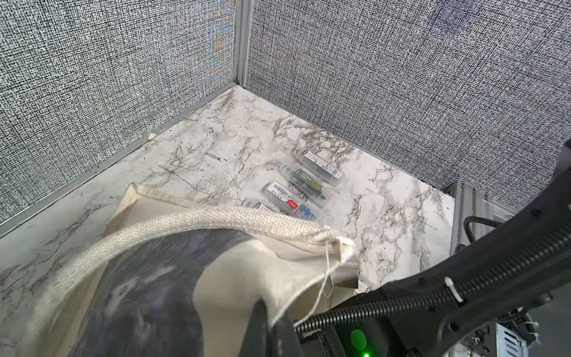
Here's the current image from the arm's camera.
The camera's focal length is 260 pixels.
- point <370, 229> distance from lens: 23.4in
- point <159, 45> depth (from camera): 20.9in
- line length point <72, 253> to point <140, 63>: 14.0in
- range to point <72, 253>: 16.0in
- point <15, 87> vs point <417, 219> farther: point <417, 219>
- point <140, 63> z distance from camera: 20.0in
